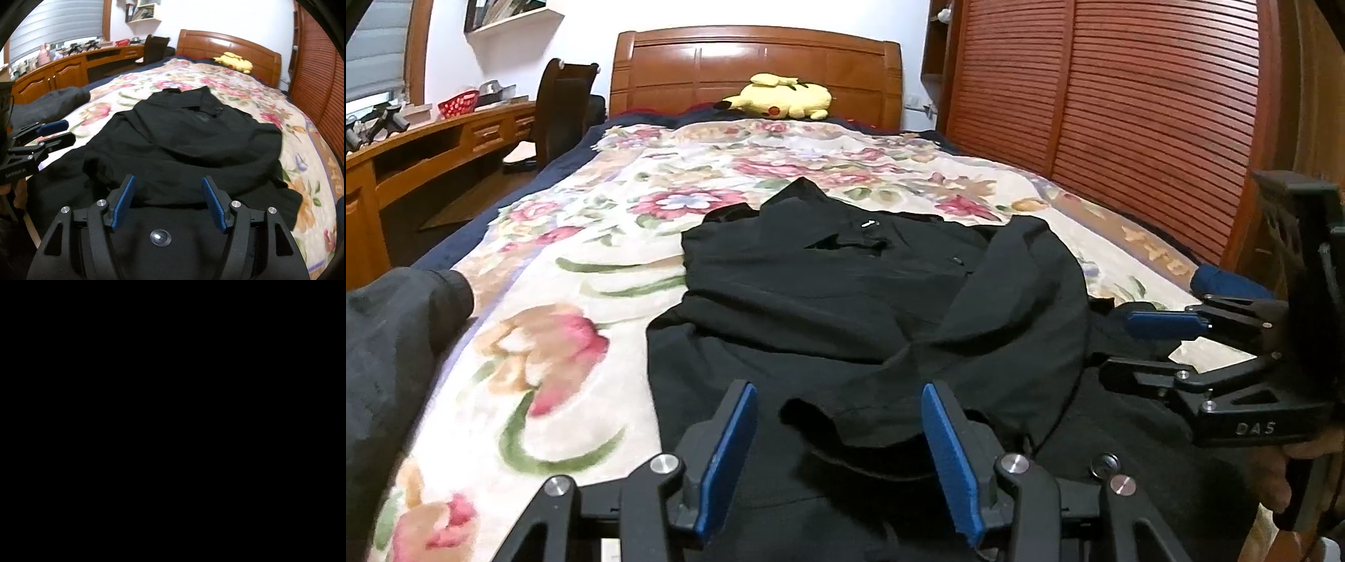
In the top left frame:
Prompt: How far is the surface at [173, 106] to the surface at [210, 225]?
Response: Approximately 32.7 centimetres.

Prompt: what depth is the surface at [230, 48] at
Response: Approximately 127.0 centimetres.

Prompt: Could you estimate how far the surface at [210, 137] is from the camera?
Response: Approximately 28.6 centimetres.

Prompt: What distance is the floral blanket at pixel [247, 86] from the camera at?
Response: Approximately 94.9 centimetres.

